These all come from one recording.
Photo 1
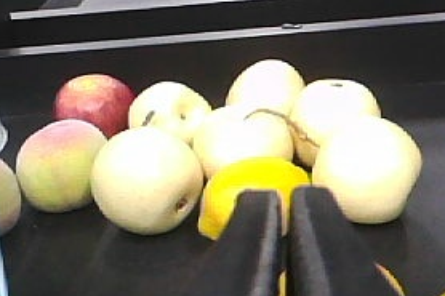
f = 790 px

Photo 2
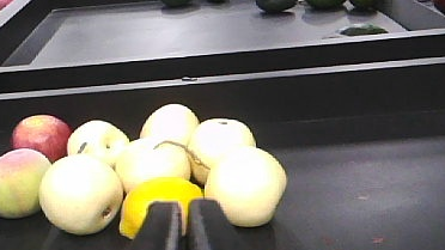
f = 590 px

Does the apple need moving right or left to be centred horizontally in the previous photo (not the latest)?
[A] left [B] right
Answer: [B]
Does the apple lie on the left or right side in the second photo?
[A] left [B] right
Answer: [A]
